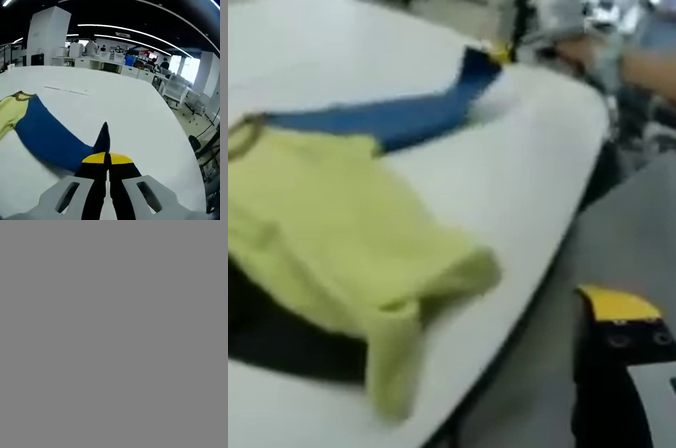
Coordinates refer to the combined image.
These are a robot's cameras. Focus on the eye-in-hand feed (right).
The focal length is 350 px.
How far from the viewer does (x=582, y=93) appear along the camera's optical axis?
0.761 metres

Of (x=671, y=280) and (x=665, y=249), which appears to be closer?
(x=671, y=280)

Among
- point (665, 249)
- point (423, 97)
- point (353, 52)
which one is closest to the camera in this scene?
point (665, 249)

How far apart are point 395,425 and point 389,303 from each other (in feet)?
0.353

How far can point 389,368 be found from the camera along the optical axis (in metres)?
0.246

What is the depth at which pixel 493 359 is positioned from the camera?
31.7 cm

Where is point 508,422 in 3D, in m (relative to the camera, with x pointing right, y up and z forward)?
(0.056, -0.176, 0.268)

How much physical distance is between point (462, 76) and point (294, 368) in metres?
0.540

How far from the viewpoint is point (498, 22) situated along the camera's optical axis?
7.110ft

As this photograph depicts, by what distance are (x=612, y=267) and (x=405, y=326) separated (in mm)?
237

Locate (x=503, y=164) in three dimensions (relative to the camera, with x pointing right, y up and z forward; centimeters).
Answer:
(7.7, 8.6, 50.7)

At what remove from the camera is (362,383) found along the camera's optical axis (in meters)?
0.263

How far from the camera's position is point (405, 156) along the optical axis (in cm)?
47.2

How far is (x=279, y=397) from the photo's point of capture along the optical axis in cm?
23.3

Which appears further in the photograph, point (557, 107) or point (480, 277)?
point (557, 107)

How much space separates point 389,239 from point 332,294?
0.109 m

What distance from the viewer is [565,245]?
1.448 feet
